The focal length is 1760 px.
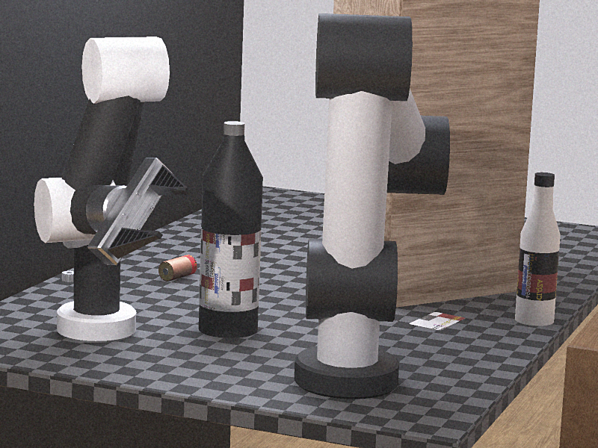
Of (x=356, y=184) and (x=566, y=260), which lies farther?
(x=566, y=260)

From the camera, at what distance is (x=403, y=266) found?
2.761 meters

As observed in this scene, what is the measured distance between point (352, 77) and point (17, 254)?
33.30 inches

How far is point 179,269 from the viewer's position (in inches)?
112.97

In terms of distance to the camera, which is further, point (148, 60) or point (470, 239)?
point (470, 239)

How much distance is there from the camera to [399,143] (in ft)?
7.685

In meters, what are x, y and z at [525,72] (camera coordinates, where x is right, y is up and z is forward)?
(0.361, 0.242, 2.804)

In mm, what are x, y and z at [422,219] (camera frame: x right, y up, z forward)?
(194, 8, 2761)

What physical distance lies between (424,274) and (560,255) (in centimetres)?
44.8

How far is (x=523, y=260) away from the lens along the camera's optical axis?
8.828 feet

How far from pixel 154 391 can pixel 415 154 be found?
0.472m

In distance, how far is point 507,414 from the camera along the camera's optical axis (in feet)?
15.751

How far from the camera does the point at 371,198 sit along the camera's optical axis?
2.282 m

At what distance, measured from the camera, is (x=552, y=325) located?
2.703m

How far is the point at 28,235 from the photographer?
2.861 metres

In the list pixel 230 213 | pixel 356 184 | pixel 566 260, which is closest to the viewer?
pixel 356 184

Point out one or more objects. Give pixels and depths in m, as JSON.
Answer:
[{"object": "card", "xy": [437, 321], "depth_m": 2.700}]

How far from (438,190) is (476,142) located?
396mm
